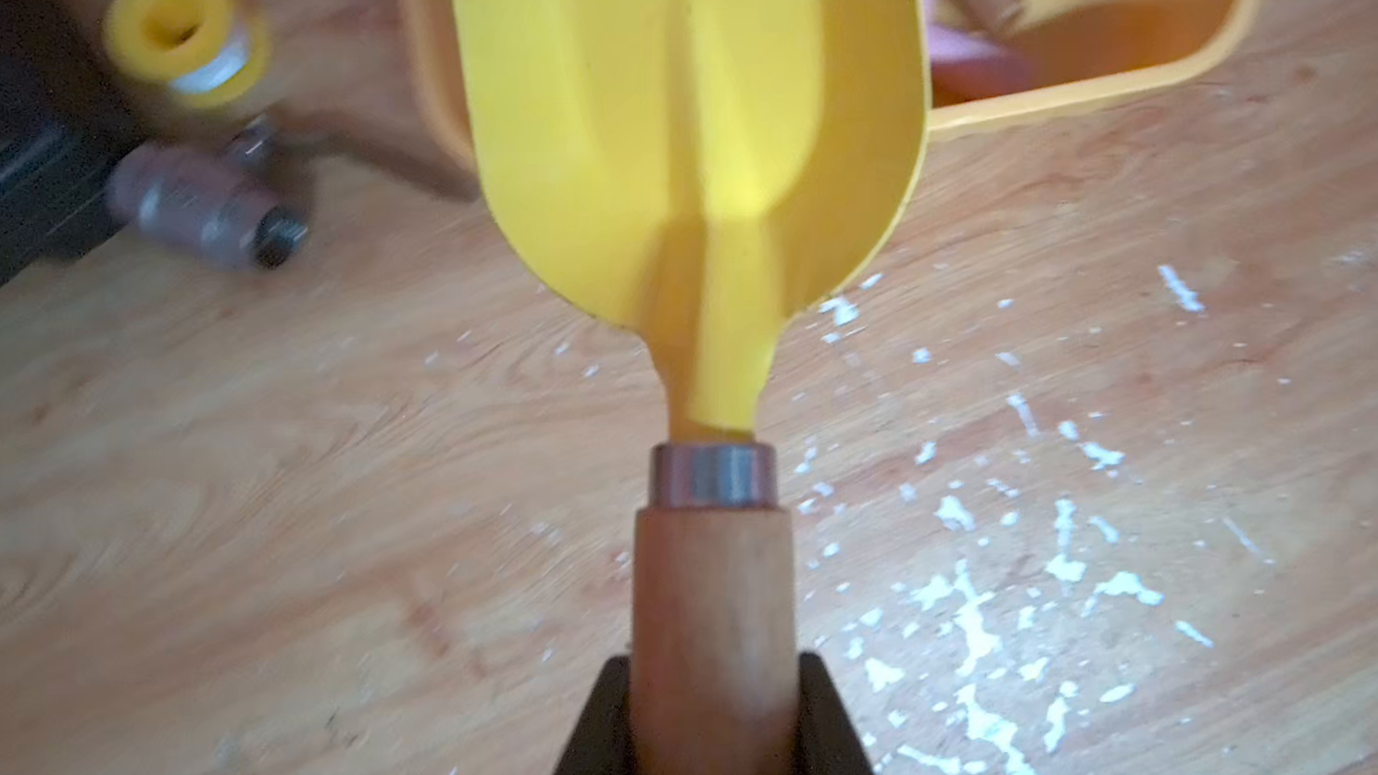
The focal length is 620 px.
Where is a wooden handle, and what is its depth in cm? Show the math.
Pixel: (713, 612)
Opposite edges: (630, 704), (796, 709)
Size in the image = √((796 - 630)² + (709 - 704)²) = 166 px
Actual size ≈ 2.0 cm
Distance from the camera = focal length · actual size / size in the image = 620 · 2.0 / 166 = 7.5 cm
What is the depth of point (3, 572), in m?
0.292
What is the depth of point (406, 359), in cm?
30.7
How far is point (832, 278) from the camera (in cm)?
9.2
